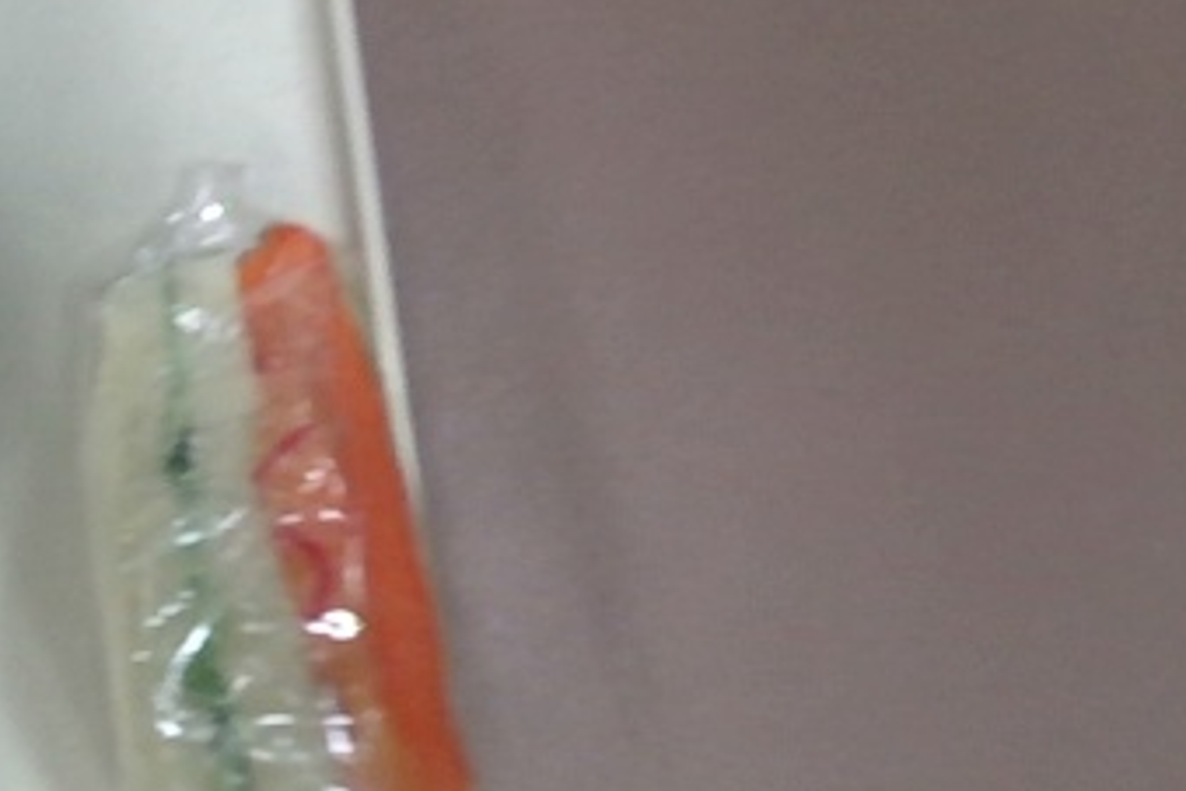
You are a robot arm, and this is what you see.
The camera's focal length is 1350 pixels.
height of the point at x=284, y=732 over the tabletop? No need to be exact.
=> Its height is 8 cm.
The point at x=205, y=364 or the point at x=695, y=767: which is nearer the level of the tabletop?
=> The point at x=695, y=767 is lower.
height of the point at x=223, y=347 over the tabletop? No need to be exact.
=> It's 4 cm up.
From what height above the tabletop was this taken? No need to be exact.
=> It's 26 cm up.
